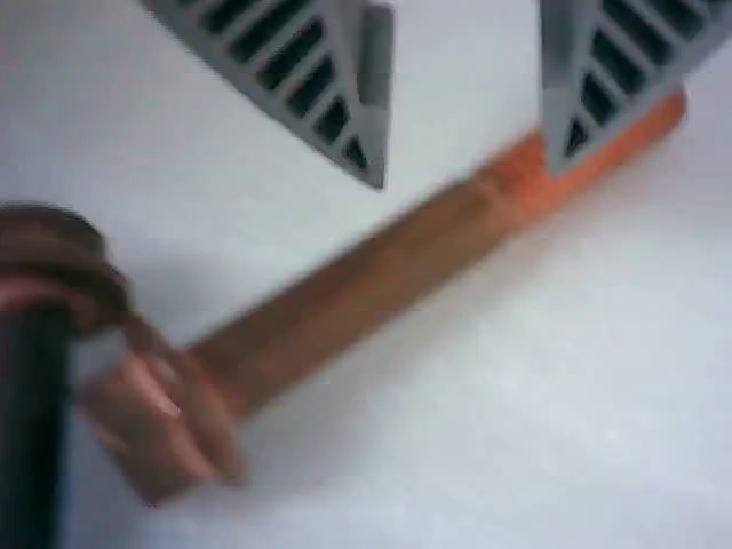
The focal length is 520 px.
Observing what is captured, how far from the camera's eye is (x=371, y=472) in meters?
0.162

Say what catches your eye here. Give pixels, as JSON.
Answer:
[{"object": "copper bolt", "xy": [344, 297]}]
